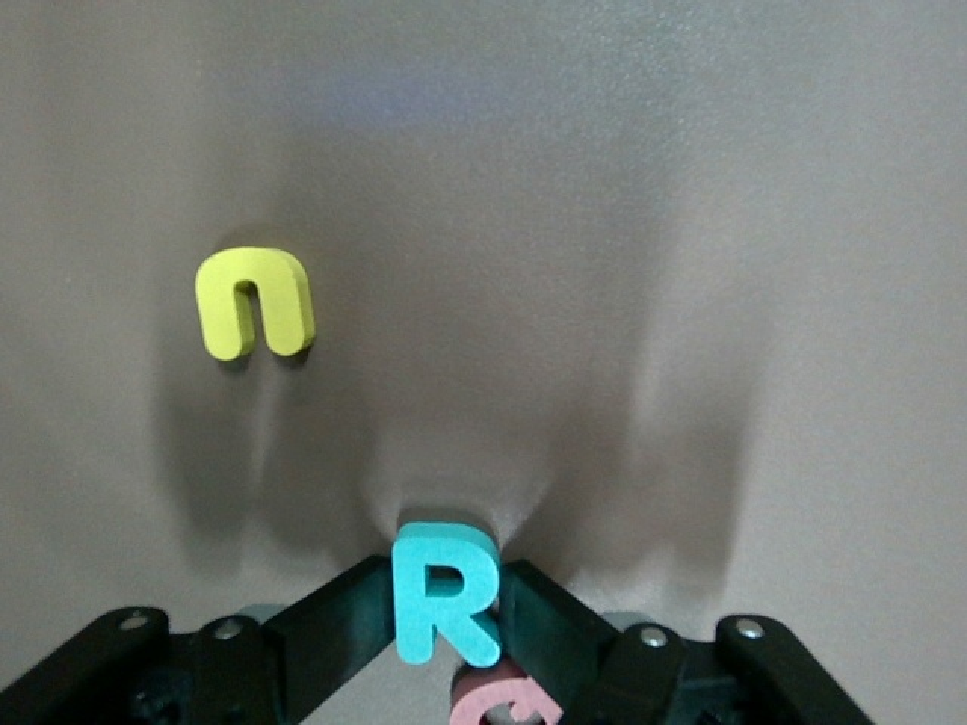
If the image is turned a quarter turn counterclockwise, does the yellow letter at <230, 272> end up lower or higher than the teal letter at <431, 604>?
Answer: lower
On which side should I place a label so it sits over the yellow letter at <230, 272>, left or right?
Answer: left
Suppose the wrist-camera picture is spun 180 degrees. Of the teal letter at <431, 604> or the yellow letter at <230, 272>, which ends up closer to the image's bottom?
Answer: the yellow letter
